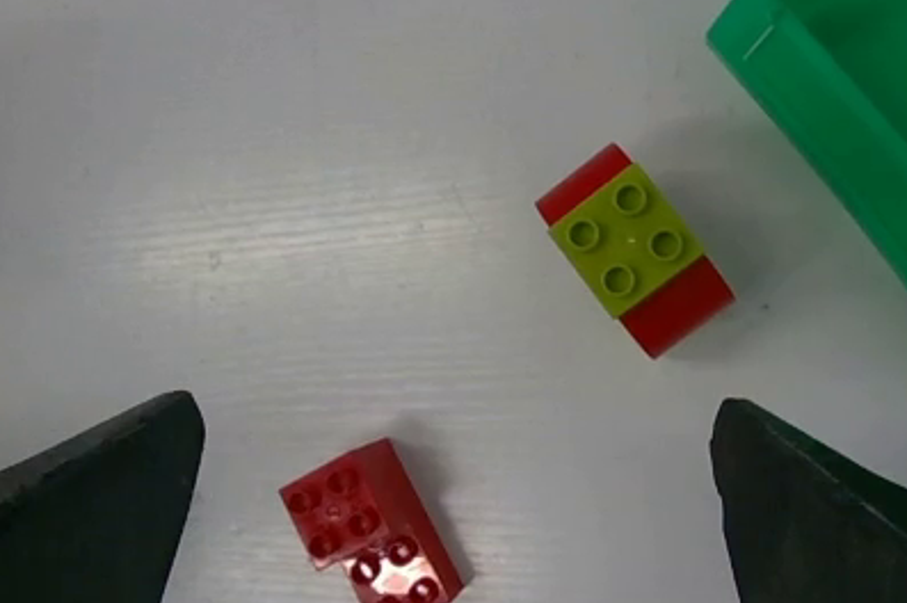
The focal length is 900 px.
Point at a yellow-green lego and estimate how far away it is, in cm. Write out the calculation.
Pixel: (627, 240)
Opposite edges: (591, 197), (661, 287)
Apparent span = sqrt((661 - 591)^2 + (287 - 197)^2) = 114 px
Real span: about 3.1 cm
Depth = focal length * real span / apparent span = 900 * 3.1 / 114 = 24.5 cm
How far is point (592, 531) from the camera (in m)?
0.321
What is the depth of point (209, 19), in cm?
35.9
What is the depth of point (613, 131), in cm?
32.2
